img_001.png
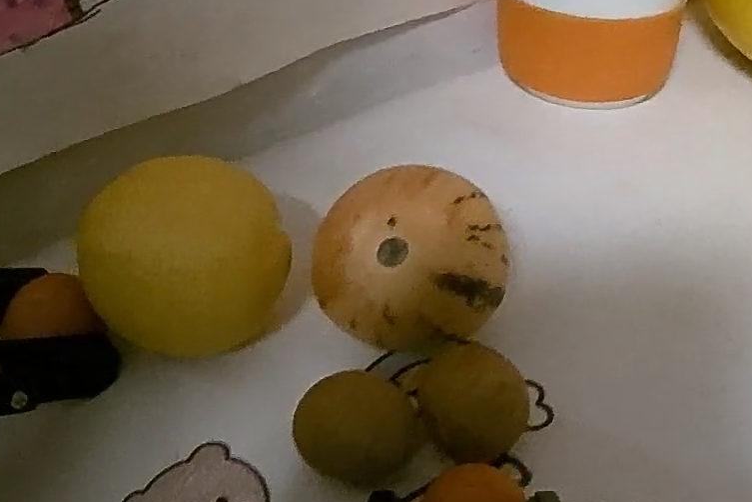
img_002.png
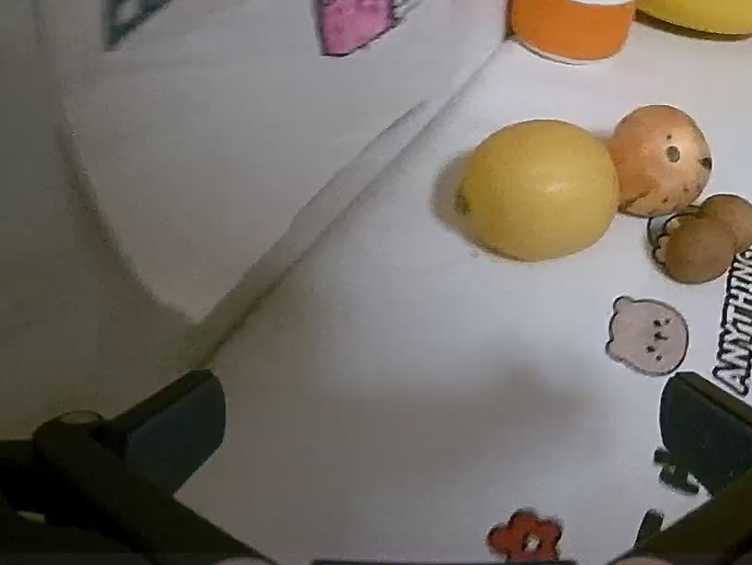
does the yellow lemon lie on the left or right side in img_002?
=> Right.
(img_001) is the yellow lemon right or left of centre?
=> Left.
